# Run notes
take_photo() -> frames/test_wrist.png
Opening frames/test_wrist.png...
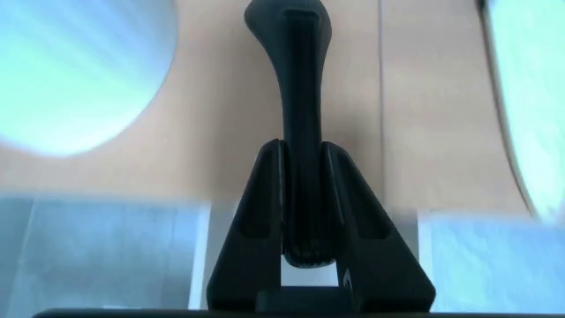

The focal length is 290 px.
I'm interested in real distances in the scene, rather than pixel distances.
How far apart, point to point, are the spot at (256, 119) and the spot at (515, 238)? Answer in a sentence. It's about 105.3 centimetres.
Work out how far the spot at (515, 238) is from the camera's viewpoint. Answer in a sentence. The spot at (515, 238) sits about 90.0 centimetres away.
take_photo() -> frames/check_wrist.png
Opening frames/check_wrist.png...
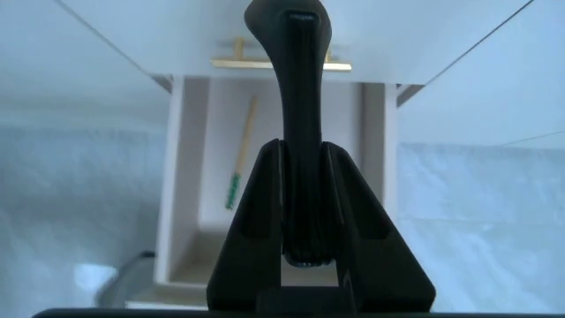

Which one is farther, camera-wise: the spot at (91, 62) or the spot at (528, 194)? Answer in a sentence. It would be the spot at (528, 194).
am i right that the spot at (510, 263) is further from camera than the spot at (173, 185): Yep.
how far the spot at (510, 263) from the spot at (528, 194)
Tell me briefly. 23.7 centimetres
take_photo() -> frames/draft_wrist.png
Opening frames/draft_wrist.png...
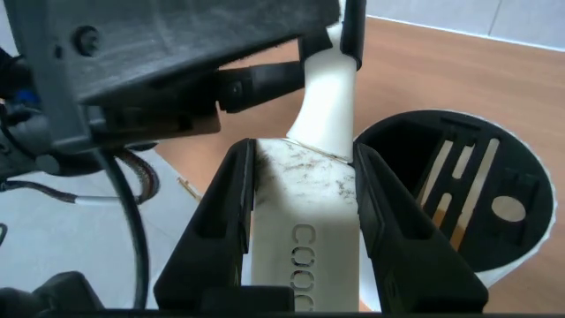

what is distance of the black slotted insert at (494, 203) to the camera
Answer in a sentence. I'd say 20.4 centimetres.
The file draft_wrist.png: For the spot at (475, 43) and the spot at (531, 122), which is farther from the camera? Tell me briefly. The spot at (475, 43).
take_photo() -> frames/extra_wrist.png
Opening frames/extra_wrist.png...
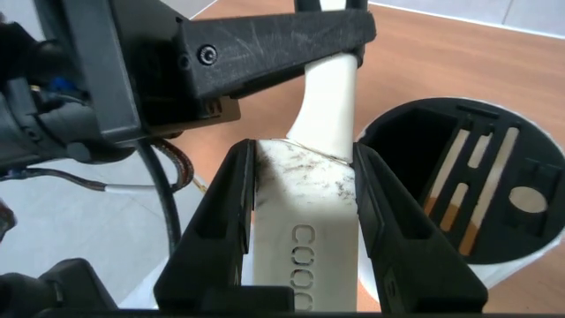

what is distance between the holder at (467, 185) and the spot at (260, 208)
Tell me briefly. ~17.0 centimetres
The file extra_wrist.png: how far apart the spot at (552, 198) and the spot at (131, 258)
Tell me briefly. Approximately 132.9 centimetres.
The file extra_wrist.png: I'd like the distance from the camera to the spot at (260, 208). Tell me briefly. 12.0 centimetres or so.
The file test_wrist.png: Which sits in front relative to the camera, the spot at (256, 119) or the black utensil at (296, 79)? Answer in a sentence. The black utensil at (296, 79) is closer to the camera.
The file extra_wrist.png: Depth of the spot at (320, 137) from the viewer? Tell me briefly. Approximately 12.3 centimetres.
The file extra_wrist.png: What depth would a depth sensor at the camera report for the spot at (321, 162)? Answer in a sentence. Its depth is about 12.1 centimetres.
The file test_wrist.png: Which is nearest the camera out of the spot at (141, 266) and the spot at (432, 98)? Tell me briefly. The spot at (432, 98), it seems.
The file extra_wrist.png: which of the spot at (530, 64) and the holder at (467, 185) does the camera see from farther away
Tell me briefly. Probably the spot at (530, 64).
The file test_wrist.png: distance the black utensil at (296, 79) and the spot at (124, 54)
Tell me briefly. Around 13.1 centimetres, point to point.
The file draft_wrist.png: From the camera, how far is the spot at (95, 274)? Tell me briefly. Estimated at 108.2 centimetres.
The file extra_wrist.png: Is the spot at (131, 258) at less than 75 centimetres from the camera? Nope.
